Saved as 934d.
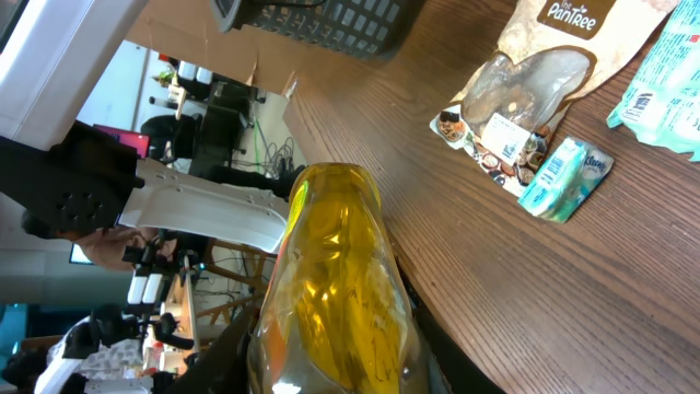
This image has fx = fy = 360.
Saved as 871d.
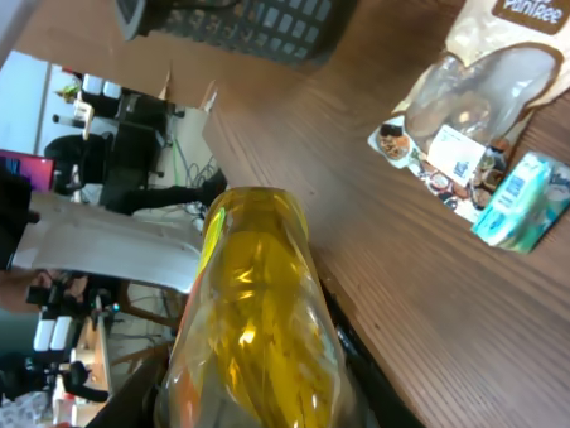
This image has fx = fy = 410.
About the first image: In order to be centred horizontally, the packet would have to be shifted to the left.
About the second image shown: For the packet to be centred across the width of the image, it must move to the left.
